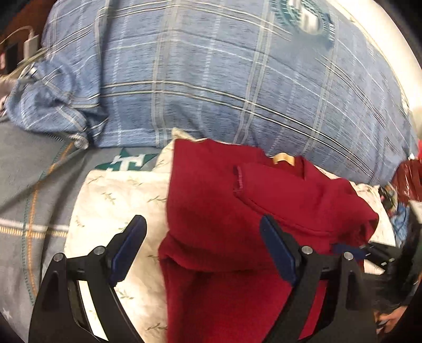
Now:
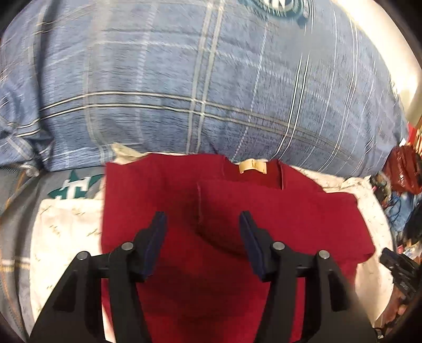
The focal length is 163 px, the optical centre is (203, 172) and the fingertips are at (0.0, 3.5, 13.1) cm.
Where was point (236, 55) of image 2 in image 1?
[279, 70]
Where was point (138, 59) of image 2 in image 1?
[204, 60]
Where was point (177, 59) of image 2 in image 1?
[236, 67]
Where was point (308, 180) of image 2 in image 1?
[325, 177]
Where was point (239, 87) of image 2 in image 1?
[279, 96]
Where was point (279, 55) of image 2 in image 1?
[310, 72]
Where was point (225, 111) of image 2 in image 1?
[268, 113]
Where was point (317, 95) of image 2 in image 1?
[337, 107]
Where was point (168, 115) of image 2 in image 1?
[225, 110]
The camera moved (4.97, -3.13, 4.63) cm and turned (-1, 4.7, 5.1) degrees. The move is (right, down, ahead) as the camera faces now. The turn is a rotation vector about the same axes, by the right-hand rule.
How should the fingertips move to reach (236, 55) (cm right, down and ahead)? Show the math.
Same point in image 1: (279, 70)
Lens distortion: too large to triangulate
Depth by eye ≈ 16.3 cm
Right of the camera ≈ 4.2 cm
Down from the camera ≈ -14.8 cm
From the fingertips = (right, down, depth) − fingertips = (4.2, -14.8, 16.3) − (0.0, 3.5, 13.1) = (4.2, -18.3, 3.2) cm
Between the fingers? no
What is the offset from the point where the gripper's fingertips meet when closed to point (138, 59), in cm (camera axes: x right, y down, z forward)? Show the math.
Same point in image 1: (204, 60)
Lens distortion: too large to triangulate
Depth by eye ≈ 14.9 cm
Right of the camera ≈ -7.8 cm
Down from the camera ≈ -13.5 cm
From the fingertips = (right, down, depth) − fingertips = (-7.8, -13.5, 14.9) − (0.0, 3.5, 13.1) = (-7.8, -17.0, 1.8) cm
Between the fingers? no
